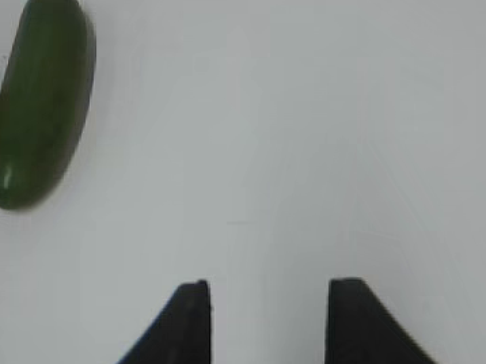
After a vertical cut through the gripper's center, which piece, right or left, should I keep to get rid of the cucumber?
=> right
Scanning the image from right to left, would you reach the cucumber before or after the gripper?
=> after
